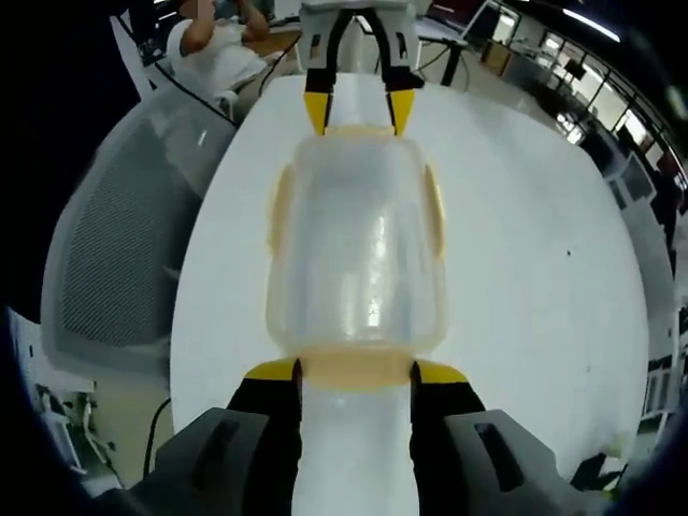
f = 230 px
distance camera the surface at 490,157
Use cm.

around 33cm

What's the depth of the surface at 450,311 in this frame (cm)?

around 22cm

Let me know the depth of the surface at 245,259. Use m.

around 0.23m

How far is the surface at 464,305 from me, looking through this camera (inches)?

around 9in

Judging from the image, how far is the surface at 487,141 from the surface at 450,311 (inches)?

around 14in

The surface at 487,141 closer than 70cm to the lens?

yes

